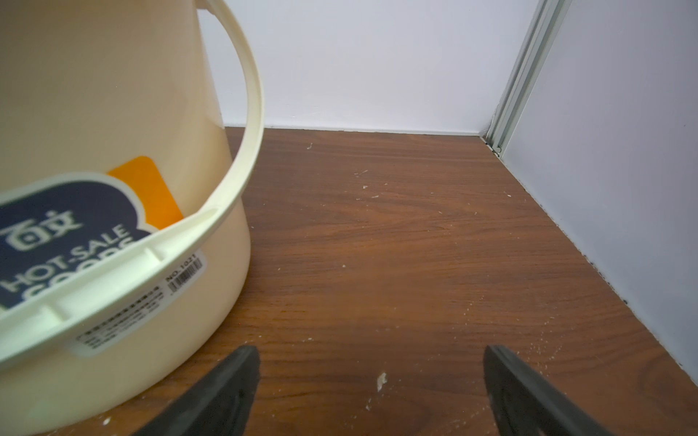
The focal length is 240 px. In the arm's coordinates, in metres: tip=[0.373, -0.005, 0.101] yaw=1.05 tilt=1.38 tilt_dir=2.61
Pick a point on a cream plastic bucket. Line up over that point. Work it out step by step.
Cream plastic bucket: at (112, 130)
Where the gripper would land: (353, 427)
Error right in the image ≈ -0.091 m
Error up in the image ≈ 0.040 m
Image right, in the arm's axes = (cos(yaw), sin(yaw)) = (cos(1.05), sin(1.05)) = (0.498, 0.867)
Image up, in the arm's axes = (-sin(yaw), cos(yaw)) = (-0.867, 0.498)
Move = error right * image right + error up * image up = -0.091 * (0.498, 0.867) + 0.040 * (-0.867, 0.498) = (-0.080, -0.059) m
Target = tip + move = (0.373, -0.005) + (-0.080, -0.059) = (0.293, -0.064) m
Distance to move = sqrt((-0.080)^2 + (-0.059)^2) = 0.099 m
Already lined up (within 0.02 m)? 0.099 >= 0.02, so no
